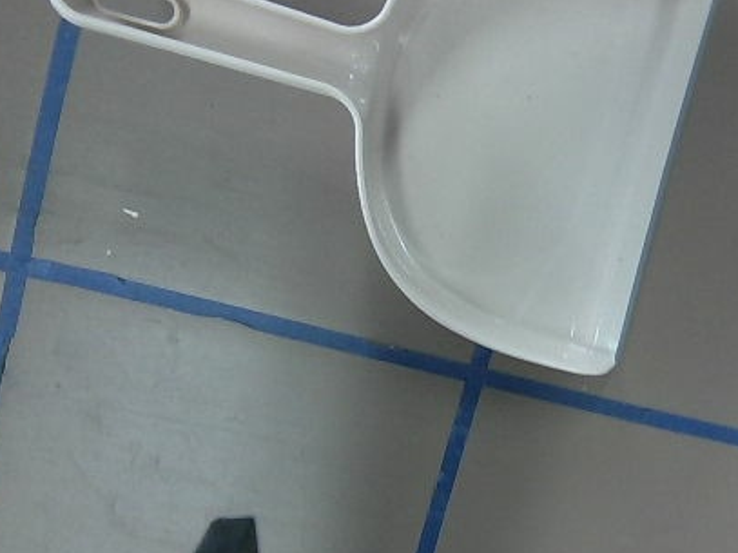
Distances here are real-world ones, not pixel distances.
From pixel x=22, y=243 to pixel x=621, y=390 it is 12.6 in.
Pixel x=274, y=330 lies at roughly 17.6 in from the camera.
In camera coordinates, pixel x=247, y=296 has a depth of 17.5 in.
Along the camera's viewing axis, pixel x=171, y=24 is 14.9 in out.
